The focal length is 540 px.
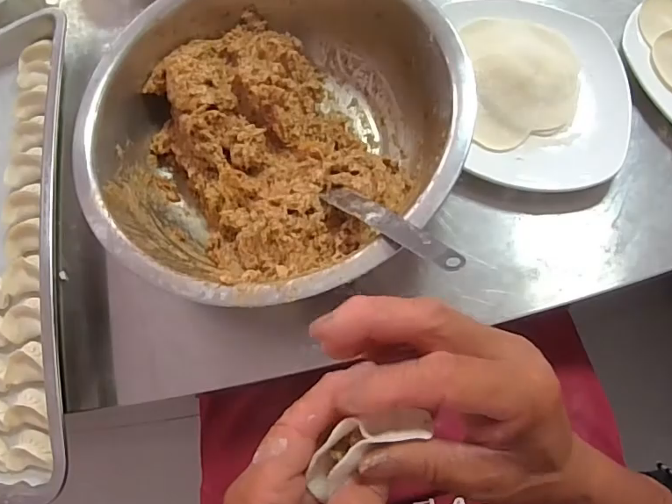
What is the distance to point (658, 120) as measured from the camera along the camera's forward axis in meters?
0.389

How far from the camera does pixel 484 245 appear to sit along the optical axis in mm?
386

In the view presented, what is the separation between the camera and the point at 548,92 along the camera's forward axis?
39.0 cm

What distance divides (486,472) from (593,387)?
29.6 centimetres

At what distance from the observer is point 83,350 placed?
423mm

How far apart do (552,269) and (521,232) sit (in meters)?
0.036

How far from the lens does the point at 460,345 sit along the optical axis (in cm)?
20.4

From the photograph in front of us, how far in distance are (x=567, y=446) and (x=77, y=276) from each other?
399mm

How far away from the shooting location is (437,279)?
1.274 ft

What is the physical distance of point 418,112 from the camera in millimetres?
395

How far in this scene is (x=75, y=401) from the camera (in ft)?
1.336

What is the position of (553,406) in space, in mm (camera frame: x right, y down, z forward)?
(84, 58, 188)

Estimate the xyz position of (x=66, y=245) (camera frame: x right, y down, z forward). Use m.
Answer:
(-0.235, -0.006, 0.429)

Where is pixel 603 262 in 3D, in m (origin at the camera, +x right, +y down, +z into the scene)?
(0.202, 0.007, 0.372)

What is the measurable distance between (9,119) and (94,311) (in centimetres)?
23.4

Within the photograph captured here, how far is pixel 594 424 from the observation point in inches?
15.74

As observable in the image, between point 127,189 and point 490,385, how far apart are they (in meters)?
0.301

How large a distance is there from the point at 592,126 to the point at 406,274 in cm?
19.5
